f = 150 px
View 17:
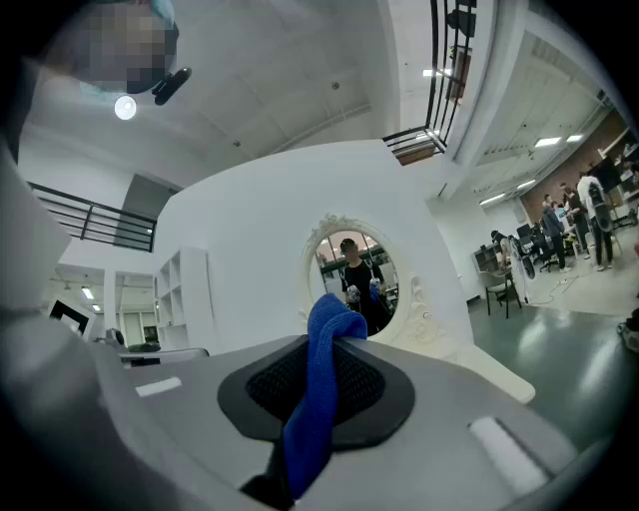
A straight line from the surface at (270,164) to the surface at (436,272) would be 1.407 metres long.
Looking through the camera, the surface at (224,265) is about 1.138 metres away.
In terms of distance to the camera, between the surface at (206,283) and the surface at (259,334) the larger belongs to the surface at (206,283).
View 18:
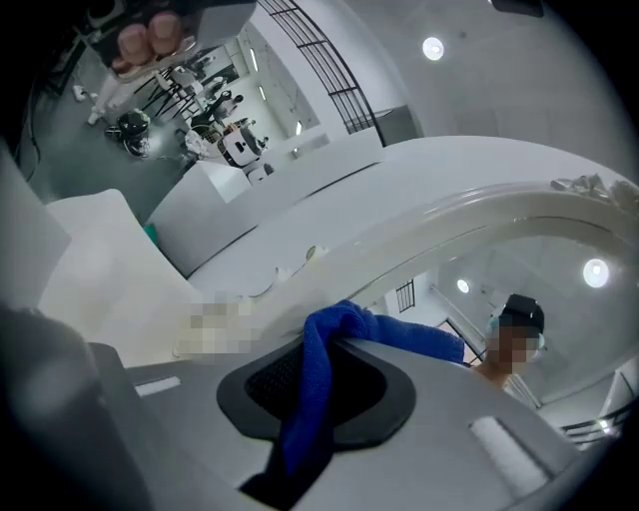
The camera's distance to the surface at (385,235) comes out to 0.159 metres.
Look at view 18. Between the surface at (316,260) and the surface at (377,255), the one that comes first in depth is the surface at (377,255).
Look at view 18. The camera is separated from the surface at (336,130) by 2.737 metres.
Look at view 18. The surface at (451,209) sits 0.132 metres from the camera.
